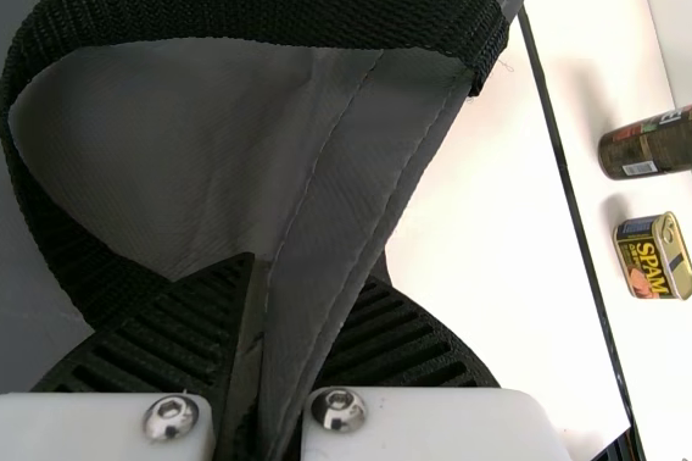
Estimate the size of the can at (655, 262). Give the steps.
Real size: about 9.4 cm
Endpoints: (641, 218), (667, 298)
Size in pixels = sqrt((667 - 641)^2 + (298 - 218)^2) = 84 px
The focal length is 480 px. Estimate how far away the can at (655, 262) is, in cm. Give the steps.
Distance from the camera = focal length * real size / size in pixels = 480 * 9.4 / 84 = 53.7 cm
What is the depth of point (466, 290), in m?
0.43
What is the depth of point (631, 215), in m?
0.59
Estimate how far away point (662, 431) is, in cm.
57.2
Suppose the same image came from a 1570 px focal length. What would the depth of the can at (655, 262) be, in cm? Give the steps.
Distance from the camera = focal length * real size / size in pixels = 1570 * 9.4 / 84 = 175.7 cm
